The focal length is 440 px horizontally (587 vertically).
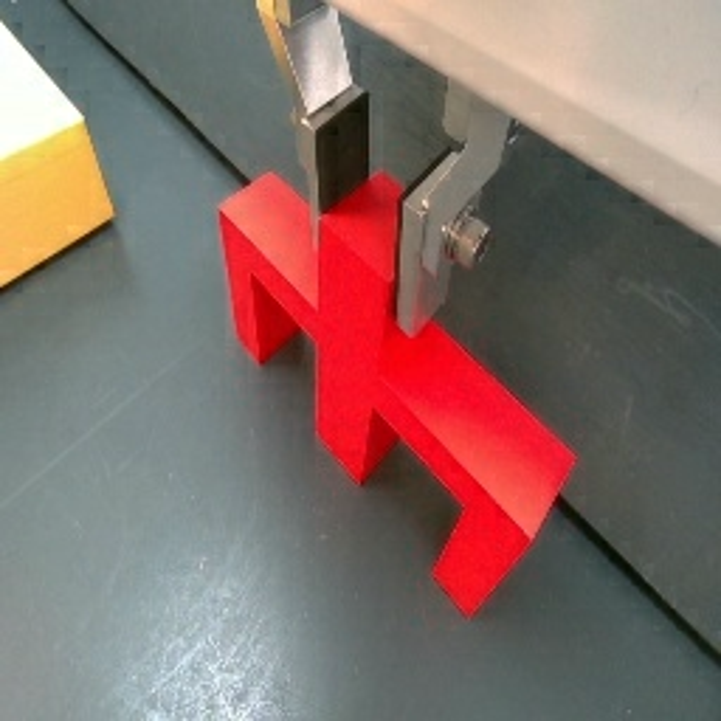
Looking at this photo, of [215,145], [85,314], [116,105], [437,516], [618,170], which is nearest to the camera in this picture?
[618,170]

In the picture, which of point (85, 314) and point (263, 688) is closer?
point (263, 688)

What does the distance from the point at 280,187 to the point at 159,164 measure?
6.01 inches

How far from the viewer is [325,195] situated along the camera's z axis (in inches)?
5.53

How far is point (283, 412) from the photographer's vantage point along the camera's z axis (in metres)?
0.222

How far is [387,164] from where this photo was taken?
0.243 m

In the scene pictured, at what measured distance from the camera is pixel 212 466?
20.6 centimetres

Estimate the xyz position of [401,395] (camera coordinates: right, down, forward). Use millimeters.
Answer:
(17, 9, 152)

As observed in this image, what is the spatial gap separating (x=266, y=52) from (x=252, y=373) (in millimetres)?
162

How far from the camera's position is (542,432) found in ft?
0.488

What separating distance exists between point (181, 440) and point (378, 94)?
0.174 meters

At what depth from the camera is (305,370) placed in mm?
235

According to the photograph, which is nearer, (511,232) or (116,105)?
(511,232)

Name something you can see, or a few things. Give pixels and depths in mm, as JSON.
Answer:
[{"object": "board", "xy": [40, 173], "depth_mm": 229}]

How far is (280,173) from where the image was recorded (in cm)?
27.8

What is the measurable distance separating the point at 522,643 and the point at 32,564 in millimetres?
204

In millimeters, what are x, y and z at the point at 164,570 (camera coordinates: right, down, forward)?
(-78, 66, 183)

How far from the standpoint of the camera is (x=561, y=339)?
0.203 m
